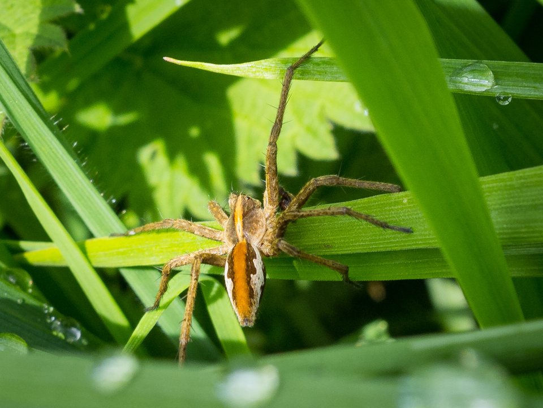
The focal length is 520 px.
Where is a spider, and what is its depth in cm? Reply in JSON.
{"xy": [257, 231], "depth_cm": 5.6}
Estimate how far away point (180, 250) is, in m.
0.052
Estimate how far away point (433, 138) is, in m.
0.032
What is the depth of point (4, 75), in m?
0.046
